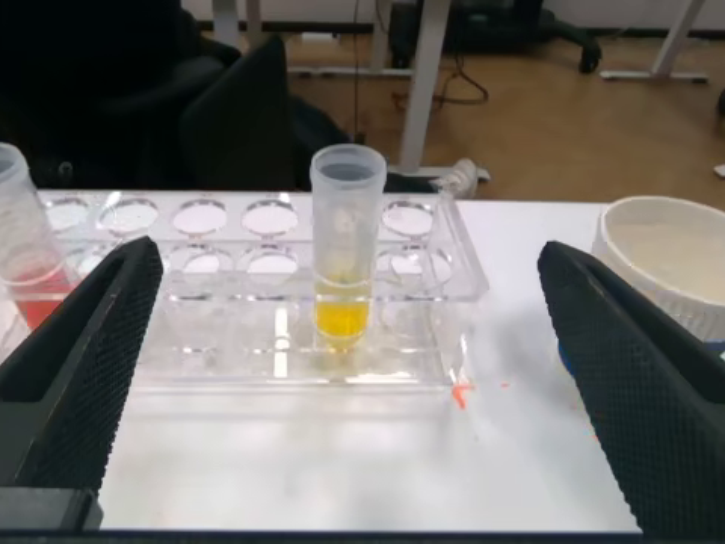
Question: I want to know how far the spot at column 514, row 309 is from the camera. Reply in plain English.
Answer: Estimated at 315 millimetres.

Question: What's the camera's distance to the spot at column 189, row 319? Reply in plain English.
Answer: 263 millimetres from the camera.

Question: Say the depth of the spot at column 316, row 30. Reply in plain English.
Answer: About 2927 millimetres.

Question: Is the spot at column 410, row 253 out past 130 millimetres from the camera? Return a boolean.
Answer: true

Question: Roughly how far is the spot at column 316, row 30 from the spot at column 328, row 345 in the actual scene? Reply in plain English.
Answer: Somewhere around 3061 millimetres.

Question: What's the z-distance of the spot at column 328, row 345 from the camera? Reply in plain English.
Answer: Its depth is about 261 millimetres.

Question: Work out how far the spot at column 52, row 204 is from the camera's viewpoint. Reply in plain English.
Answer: The spot at column 52, row 204 sits about 246 millimetres away.

